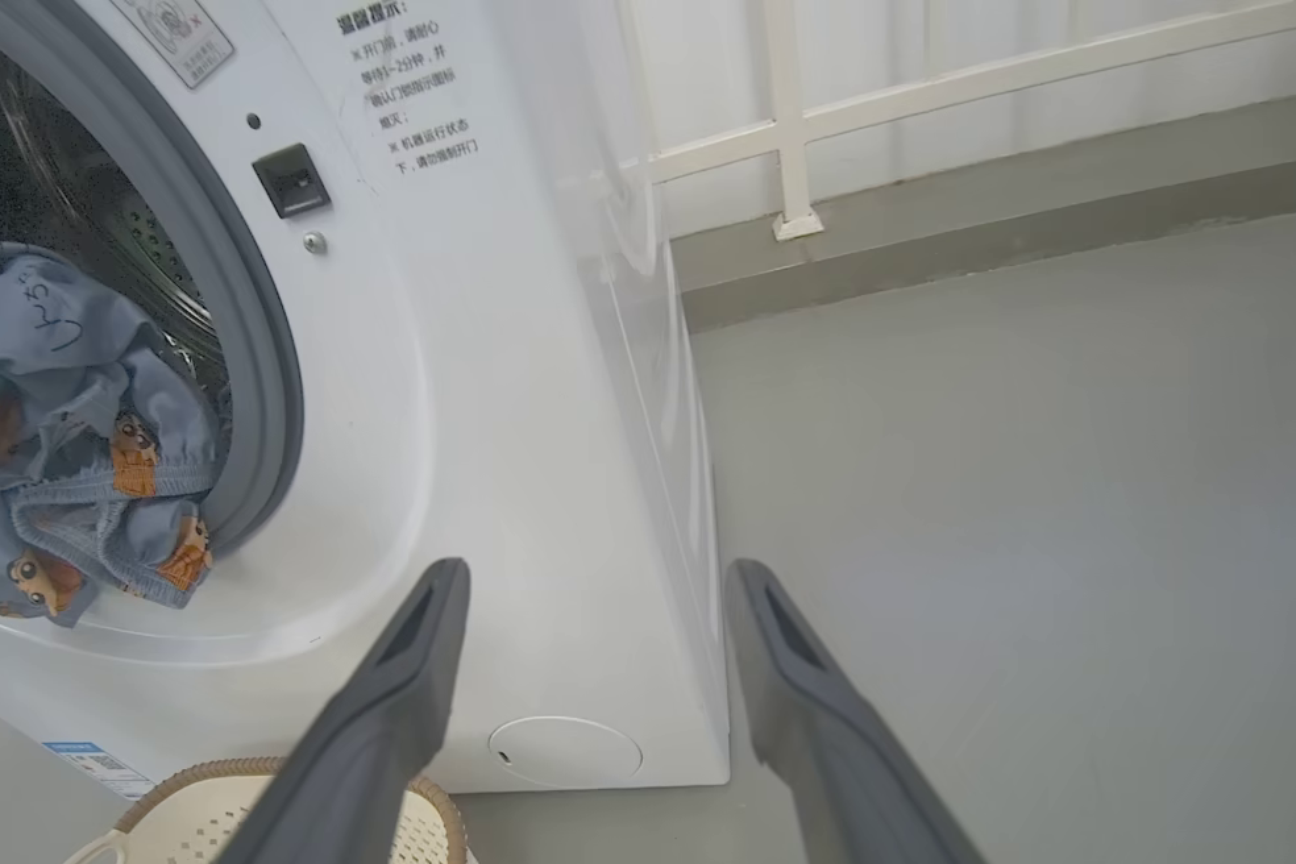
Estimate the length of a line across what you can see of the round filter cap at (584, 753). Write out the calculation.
Actual size ~ 10.3 cm
Opposite edges: (491, 753), (642, 753)
Size in the image = 642 - 491 = 151 px
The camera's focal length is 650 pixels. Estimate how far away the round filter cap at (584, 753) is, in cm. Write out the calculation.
Distance = focal length * actual size / size in the image = 650 * 10.3 / 151 = 44.3 cm
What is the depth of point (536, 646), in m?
0.355
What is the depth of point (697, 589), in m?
0.375
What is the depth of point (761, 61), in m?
0.827
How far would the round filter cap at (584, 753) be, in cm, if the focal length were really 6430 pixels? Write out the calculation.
Distance = focal length * actual size / size in the image = 6430 * 10.3 / 151 = 438.6 cm
